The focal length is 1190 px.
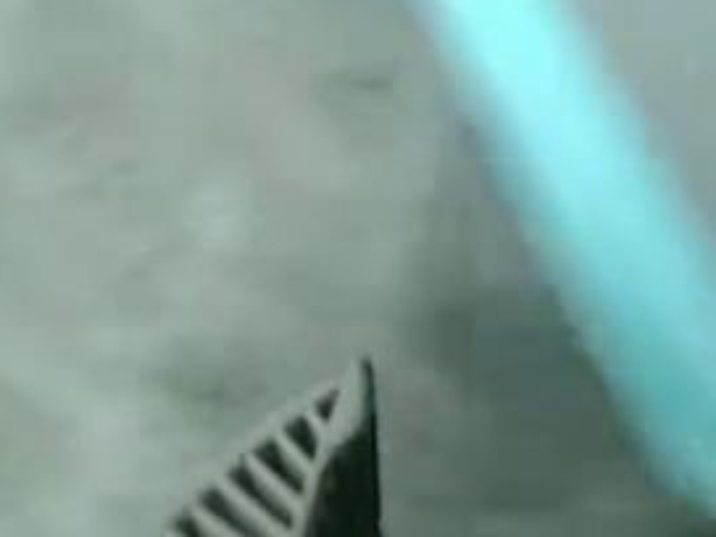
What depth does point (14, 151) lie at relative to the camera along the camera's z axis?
20.9 cm

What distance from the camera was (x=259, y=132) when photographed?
0.653 ft

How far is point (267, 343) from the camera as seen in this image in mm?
189

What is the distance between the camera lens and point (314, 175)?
19.4cm

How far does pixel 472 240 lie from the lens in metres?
0.184

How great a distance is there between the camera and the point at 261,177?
0.197m

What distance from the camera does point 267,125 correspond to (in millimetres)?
199
